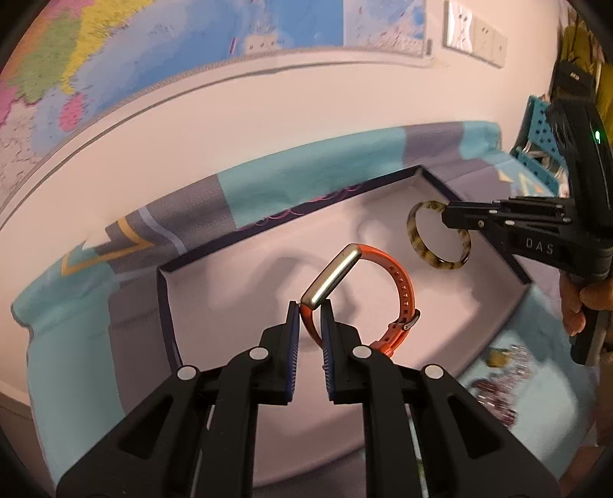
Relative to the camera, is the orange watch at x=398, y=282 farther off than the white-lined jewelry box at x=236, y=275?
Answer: no
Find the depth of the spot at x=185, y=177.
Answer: Around 21.4 cm.
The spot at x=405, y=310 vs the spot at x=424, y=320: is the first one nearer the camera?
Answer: yes
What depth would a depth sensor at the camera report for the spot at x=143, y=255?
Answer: 22.4 cm or so.
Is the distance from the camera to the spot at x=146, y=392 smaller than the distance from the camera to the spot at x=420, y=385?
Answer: no
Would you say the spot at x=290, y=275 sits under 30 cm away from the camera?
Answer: yes
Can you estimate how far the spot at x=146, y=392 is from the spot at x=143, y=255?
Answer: They're about 15.4 cm apart.
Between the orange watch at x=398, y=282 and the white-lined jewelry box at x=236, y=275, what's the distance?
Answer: About 13.3 cm.
